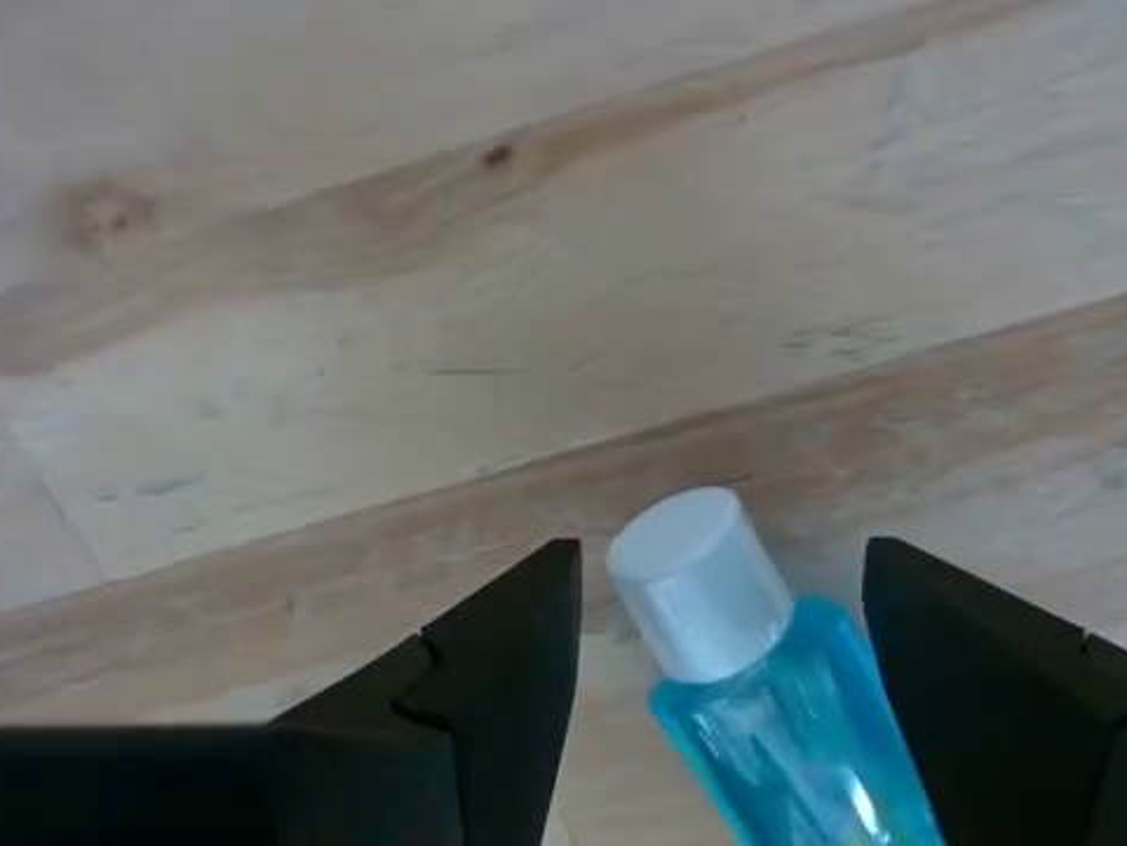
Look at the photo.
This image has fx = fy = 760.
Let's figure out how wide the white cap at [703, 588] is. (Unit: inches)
0.9 inches
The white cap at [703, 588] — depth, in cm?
11.6 centimeters
